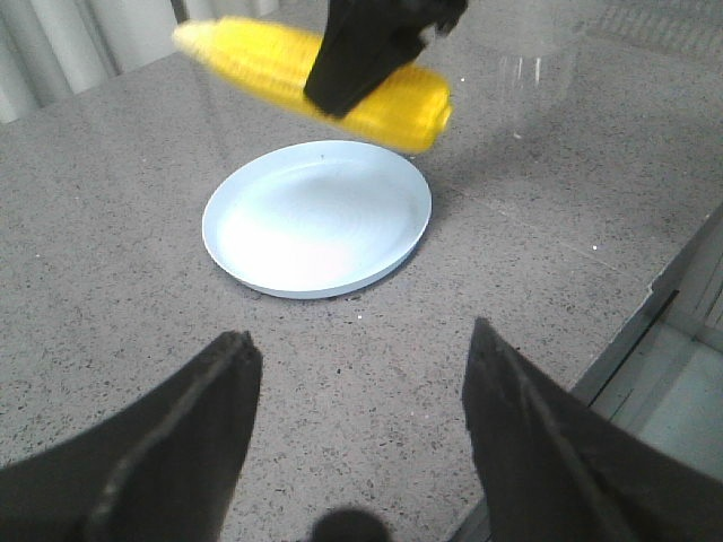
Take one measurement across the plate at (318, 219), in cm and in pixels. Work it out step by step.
Actual size ≈ 18.0 cm
Edge pixels: (202, 220), (428, 220)
Size in pixels = 428 − 202 = 226 px
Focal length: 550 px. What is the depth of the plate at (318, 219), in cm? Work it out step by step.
Depth = focal length × actual size / size in pixels = 550 × 18.0 / 226 = 43.8 cm
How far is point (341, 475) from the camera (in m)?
0.30
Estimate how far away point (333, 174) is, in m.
0.50
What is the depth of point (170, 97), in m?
0.65
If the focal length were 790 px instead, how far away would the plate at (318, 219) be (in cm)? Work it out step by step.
Depth = focal length × actual size / size in pixels = 790 × 18.0 / 226 = 62.9 cm
